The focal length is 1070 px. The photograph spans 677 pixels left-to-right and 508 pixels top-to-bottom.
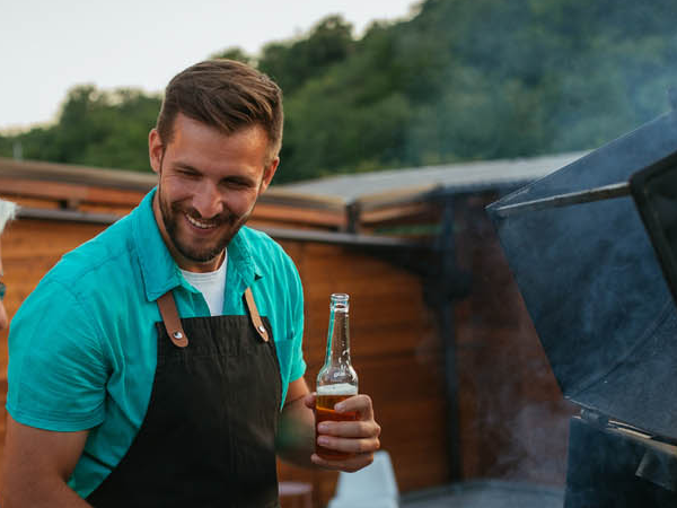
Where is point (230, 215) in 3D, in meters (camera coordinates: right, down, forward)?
(-0.25, -0.09, 2.45)

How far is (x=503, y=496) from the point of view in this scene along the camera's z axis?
12.0 meters

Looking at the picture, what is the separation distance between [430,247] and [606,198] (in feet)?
33.4

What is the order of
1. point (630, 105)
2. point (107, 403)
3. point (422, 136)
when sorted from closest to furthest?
point (107, 403) < point (630, 105) < point (422, 136)

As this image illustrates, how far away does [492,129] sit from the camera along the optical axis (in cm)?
2689

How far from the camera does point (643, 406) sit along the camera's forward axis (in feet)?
7.87

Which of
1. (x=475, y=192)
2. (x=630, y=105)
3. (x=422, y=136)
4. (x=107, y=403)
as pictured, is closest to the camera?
(x=107, y=403)

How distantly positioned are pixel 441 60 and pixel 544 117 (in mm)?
5753

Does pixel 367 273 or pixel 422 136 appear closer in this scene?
pixel 367 273

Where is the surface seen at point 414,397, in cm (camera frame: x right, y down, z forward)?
(82, 159, 1193)

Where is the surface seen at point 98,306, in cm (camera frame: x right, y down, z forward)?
(-53, 12, 234)

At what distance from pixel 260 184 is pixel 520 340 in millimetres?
9514

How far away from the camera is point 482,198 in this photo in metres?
11.6

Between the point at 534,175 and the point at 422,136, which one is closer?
the point at 534,175

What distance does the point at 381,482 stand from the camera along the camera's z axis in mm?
10117

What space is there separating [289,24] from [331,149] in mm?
10377

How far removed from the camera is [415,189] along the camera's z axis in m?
11.8

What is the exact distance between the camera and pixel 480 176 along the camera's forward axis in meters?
12.5

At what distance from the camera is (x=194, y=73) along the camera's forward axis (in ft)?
7.94

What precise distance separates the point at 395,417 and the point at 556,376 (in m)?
9.14

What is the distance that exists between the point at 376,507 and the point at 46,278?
798cm

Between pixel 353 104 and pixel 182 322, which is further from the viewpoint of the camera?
pixel 353 104

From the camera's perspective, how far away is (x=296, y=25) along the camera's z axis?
124ft
